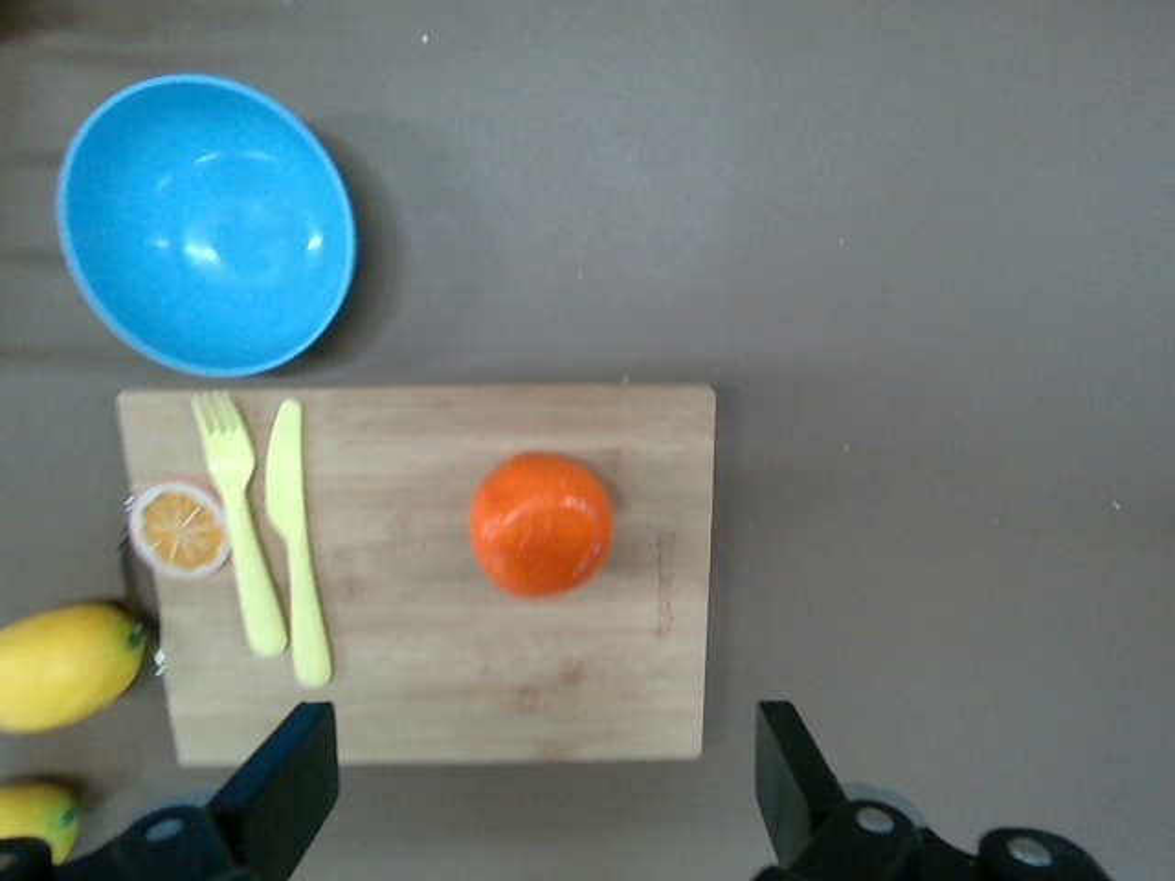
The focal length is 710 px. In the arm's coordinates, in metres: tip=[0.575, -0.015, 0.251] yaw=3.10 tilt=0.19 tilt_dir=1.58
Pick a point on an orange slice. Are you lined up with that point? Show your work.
Orange slice: at (180, 529)
Spot straight below the gripper: (570, 441)
Offset right in the image ≈ -0.222 m
Offset up in the image ≈ -0.045 m
Image right, in the arm's axes = (cos(yaw), sin(yaw)) = (cos(3.10), sin(3.10)) = (-0.999, 0.042)
Image up, in the arm's axes = (-sin(yaw), cos(yaw)) = (-0.042, -0.999)
Move = offset right × image right + offset up × image up = -0.222 × (-0.999, 0.042) + (-0.045) × (-0.042, -0.999) = (0.224, 0.036) m
Target = tip + move = (0.575, -0.015) + (0.224, 0.036) = (0.799, 0.021) m
Distance to move = √(0.224² + 0.036²) = 0.227 m
Lined up (within 0.02 m)? 0.227 ≥ 0.02, so no
